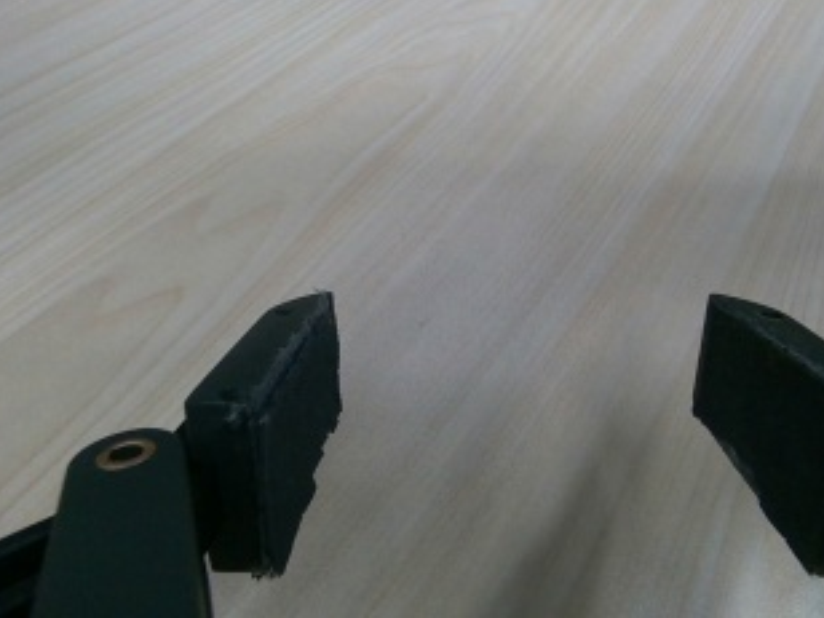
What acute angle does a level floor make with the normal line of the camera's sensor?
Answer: Roughly 55 degrees
